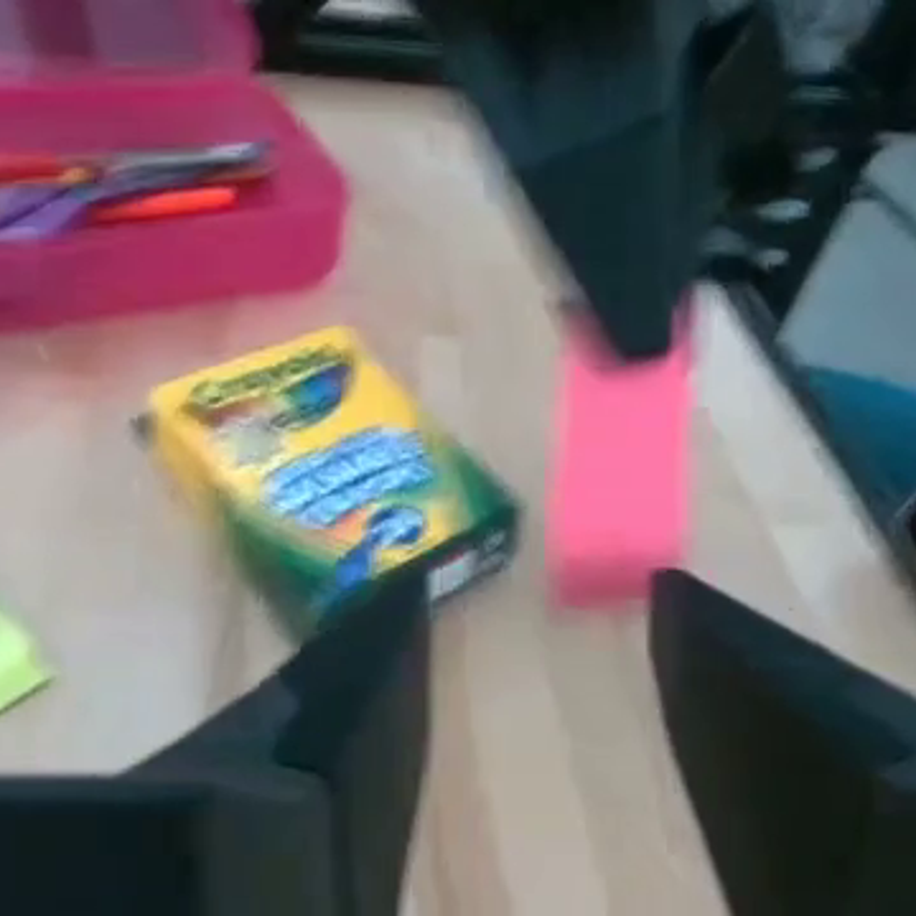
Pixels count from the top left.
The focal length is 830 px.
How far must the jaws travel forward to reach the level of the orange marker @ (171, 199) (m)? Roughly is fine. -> 0.29 m
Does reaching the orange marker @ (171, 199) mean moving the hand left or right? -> Left
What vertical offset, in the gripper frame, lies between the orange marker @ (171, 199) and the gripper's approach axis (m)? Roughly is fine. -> Up 0.04 m
